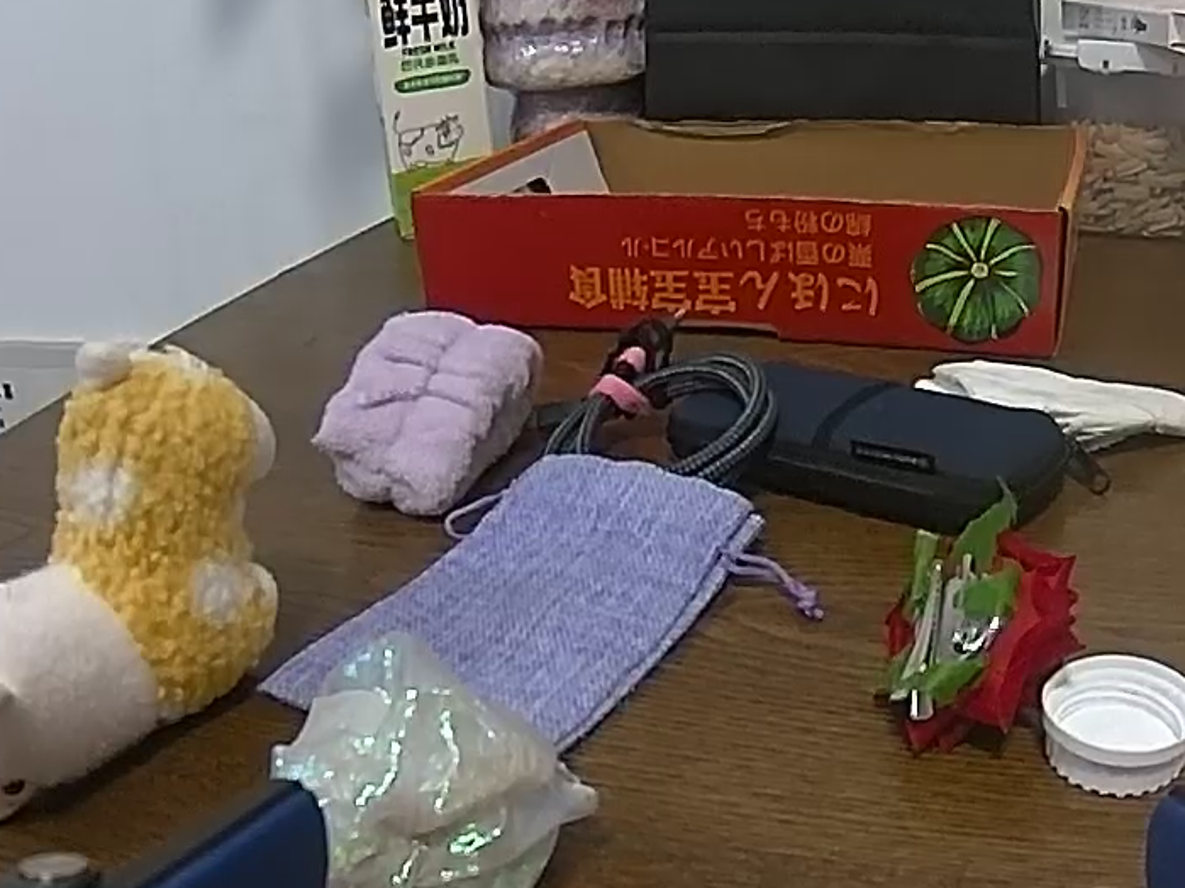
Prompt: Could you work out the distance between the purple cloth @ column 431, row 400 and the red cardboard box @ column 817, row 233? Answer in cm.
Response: 20.9cm

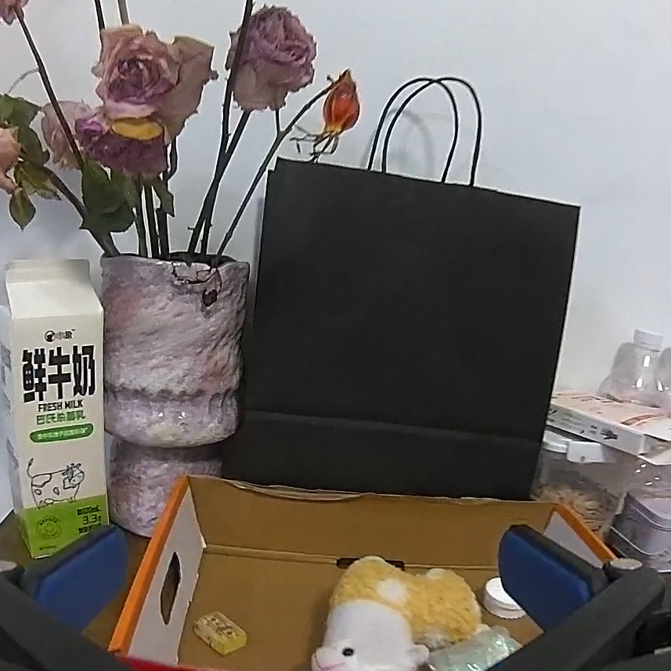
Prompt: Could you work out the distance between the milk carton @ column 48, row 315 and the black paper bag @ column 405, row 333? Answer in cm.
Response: 27.1cm

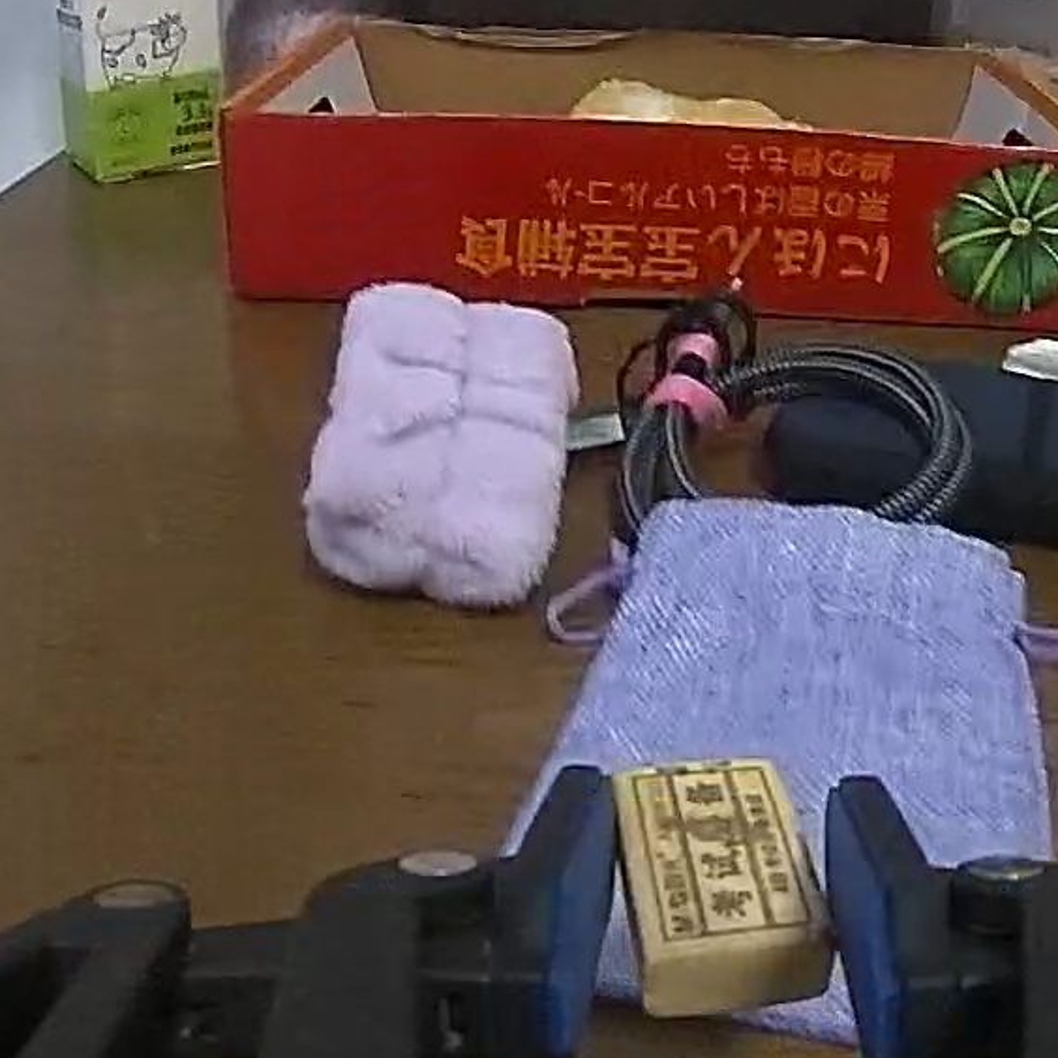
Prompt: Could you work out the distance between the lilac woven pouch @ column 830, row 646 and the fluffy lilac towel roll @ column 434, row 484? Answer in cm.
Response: 9.4cm

